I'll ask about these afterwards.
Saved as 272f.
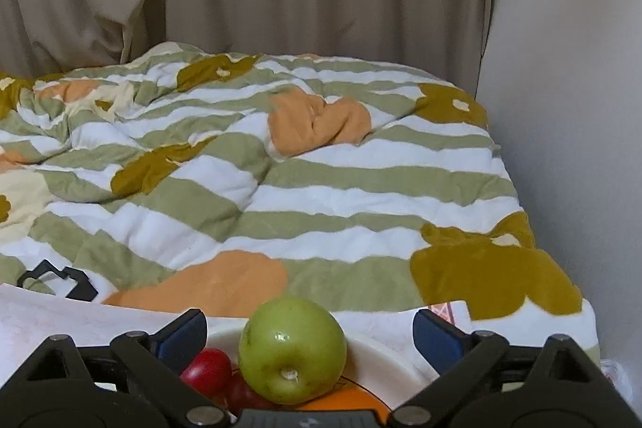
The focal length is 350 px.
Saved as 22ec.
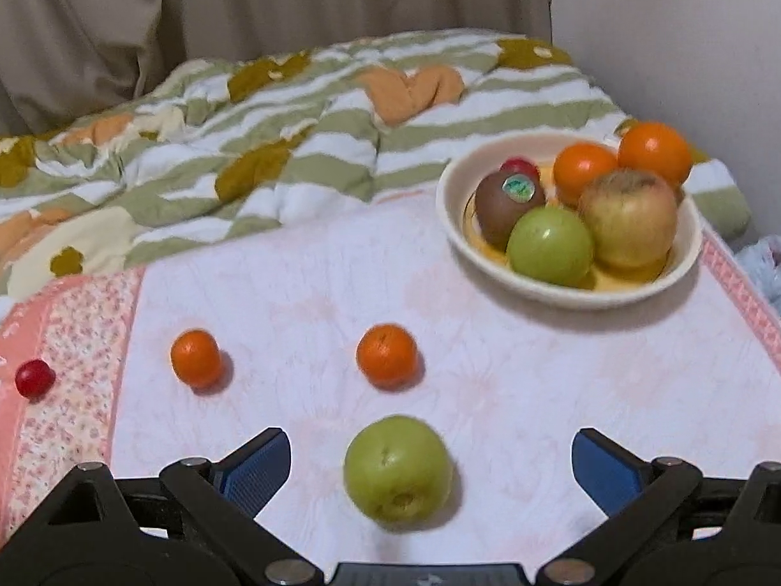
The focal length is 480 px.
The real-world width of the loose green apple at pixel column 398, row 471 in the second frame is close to 5.4 centimeters.
